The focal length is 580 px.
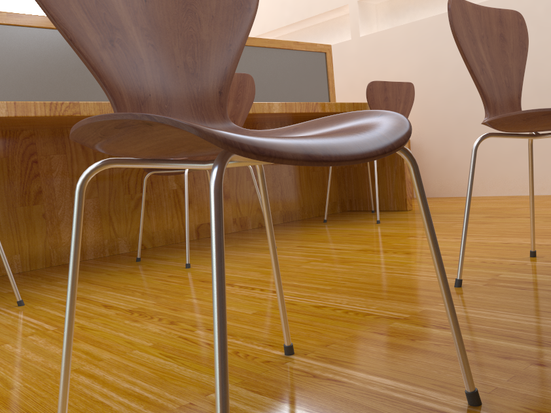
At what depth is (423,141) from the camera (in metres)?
4.02

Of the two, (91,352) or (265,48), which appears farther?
(265,48)

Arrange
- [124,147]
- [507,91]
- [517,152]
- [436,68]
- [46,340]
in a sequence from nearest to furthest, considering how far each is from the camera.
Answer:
1. [124,147]
2. [46,340]
3. [507,91]
4. [517,152]
5. [436,68]

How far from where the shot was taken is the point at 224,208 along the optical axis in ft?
9.75

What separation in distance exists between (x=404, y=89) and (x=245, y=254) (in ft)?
4.29

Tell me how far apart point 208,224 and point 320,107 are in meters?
0.80

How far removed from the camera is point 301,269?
180 centimetres

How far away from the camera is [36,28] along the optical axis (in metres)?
2.41

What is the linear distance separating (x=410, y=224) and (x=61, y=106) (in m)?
1.57

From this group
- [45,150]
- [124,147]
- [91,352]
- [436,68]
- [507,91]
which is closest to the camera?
[124,147]

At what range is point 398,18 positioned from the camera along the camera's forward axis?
4.32m

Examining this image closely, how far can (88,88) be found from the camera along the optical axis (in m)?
2.55

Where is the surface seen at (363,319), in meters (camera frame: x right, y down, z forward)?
(0.18, 0.23, 1.20)

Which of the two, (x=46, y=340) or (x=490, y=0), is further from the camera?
(x=490, y=0)

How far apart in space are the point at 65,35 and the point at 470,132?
3.39m

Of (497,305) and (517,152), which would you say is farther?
(517,152)

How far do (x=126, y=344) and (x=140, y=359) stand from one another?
0.12 meters

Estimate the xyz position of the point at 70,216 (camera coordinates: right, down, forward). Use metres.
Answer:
(-0.86, 0.04, 2.45)

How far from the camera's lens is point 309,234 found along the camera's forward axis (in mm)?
2637

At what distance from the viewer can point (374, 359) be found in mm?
952

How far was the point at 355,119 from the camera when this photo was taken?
0.80m

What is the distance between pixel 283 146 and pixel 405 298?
0.88 metres

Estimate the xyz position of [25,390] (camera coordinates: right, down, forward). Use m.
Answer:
(-0.42, 0.31, 0.97)
